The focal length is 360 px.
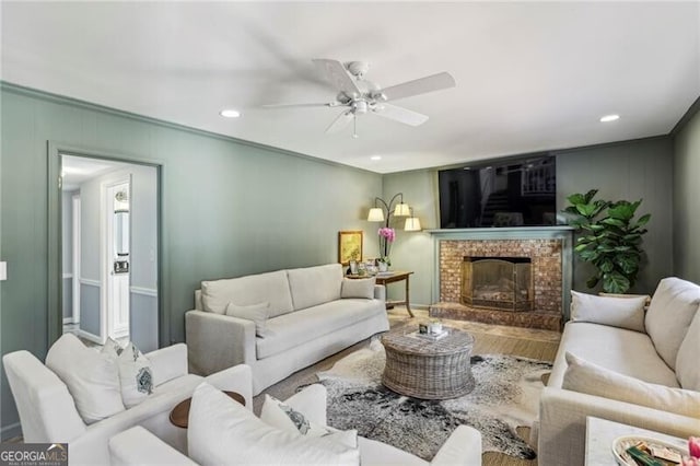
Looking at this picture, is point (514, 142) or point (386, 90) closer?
point (386, 90)

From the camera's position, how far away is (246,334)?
3.05m

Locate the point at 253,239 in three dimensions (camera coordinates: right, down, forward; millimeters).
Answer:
(-1180, 73, 4379)

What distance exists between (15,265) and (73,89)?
137cm

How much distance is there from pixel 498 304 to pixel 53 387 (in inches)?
212

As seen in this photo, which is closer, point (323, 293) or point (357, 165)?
point (323, 293)

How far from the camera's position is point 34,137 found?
2.71m

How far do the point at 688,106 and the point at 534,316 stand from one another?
2.96 meters

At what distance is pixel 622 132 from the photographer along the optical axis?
419cm

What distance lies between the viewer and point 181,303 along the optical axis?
3.64 metres

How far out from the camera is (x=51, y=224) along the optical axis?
2801 millimetres

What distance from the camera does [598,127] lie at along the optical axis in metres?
3.93

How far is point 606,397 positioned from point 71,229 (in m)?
6.92

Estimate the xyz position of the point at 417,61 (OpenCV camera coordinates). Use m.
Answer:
(0.44, -1.13, 2.36)

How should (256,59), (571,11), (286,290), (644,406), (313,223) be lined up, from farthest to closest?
(313,223)
(286,290)
(256,59)
(571,11)
(644,406)

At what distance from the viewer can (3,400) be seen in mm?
2574

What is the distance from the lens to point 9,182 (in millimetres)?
2592

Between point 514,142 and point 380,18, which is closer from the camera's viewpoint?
point 380,18

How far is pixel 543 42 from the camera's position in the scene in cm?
213

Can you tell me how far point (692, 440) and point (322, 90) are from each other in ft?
8.85

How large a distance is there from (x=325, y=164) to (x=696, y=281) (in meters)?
4.47

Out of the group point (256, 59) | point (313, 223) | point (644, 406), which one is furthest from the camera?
point (313, 223)

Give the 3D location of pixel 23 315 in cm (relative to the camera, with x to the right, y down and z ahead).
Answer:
(-244, 62, 268)
